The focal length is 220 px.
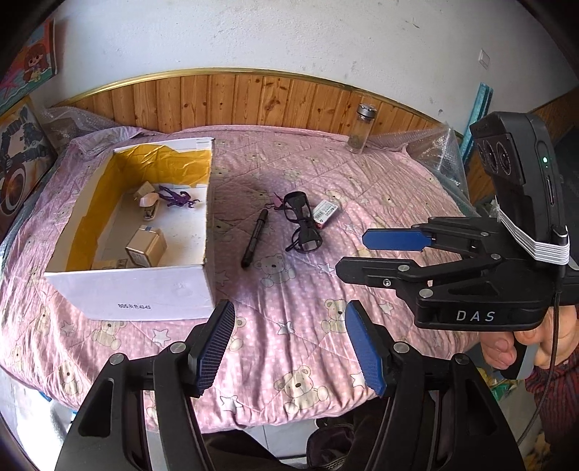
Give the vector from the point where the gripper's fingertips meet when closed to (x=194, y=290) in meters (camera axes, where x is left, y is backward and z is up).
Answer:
(0.103, -0.091, -0.014)

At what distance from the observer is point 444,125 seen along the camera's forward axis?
76.2 cm

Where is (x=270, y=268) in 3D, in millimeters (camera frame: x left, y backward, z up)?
(31, -353, -36)

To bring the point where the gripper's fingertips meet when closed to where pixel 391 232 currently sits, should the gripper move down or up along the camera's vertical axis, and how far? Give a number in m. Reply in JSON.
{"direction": "up", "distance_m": 0.045}

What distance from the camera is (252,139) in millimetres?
660

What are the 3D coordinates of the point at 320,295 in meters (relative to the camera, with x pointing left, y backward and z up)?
(-0.047, -0.336, -0.077)

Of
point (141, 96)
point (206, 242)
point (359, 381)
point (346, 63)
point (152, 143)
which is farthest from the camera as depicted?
point (346, 63)

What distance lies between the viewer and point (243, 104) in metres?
0.637

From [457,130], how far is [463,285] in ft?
4.038

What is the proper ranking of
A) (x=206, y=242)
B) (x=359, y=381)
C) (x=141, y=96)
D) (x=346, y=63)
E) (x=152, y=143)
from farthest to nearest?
(x=346, y=63), (x=141, y=96), (x=152, y=143), (x=359, y=381), (x=206, y=242)

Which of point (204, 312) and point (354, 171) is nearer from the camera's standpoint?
point (204, 312)

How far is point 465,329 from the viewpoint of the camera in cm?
7.7

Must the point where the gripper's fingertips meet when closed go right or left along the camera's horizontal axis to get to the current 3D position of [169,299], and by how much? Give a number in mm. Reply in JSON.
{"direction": "left", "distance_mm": 138}

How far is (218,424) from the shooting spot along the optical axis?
0.191m

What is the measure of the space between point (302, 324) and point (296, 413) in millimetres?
128

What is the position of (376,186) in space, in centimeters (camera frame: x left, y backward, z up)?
(-25.1, -59.5, 17.1)

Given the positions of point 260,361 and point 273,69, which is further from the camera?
point 273,69

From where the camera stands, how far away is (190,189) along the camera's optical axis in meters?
0.445

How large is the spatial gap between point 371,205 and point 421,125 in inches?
25.62

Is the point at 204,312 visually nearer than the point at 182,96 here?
Yes

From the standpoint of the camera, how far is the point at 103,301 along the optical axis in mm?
199

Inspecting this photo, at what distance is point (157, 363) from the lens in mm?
64

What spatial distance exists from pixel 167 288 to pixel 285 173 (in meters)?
0.425

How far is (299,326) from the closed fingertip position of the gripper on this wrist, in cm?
18.6

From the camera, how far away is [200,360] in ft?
0.231

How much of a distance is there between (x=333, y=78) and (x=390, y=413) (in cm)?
85.7

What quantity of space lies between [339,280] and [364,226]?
16.6 centimetres
